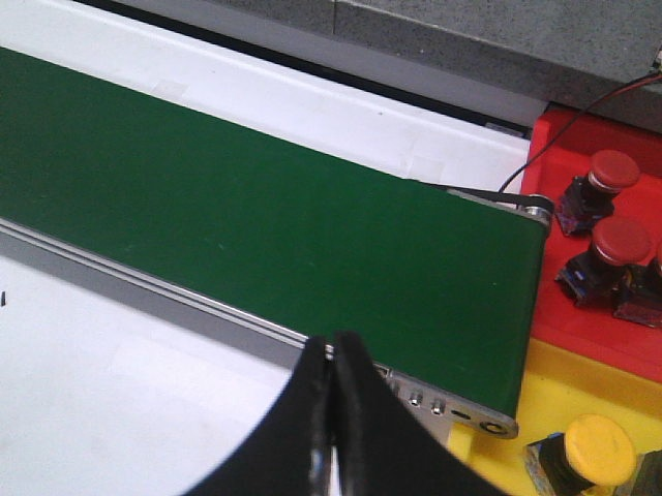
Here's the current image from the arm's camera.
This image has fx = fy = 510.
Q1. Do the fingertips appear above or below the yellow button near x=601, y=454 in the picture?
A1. In the picture, the fingertips are above the yellow button near x=601, y=454.

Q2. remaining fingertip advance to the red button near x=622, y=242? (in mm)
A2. Still 237 millimetres.

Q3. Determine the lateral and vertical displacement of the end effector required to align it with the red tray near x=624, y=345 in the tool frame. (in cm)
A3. Go 22.3 centimetres right and 14.6 centimetres down.

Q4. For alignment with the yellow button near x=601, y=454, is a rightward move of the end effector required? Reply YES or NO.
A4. YES.

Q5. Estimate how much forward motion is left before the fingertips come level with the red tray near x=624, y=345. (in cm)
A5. Approx. 24.4 centimetres.

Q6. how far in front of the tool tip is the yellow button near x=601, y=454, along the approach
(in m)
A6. 0.122 metres from the fingertips.

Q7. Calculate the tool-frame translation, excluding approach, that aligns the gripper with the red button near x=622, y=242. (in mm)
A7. You'd move 200 millimetres right and 58 millimetres down.

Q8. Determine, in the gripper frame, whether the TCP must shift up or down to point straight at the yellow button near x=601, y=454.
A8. Move down.

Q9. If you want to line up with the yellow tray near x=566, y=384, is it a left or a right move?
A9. Hmm, right.

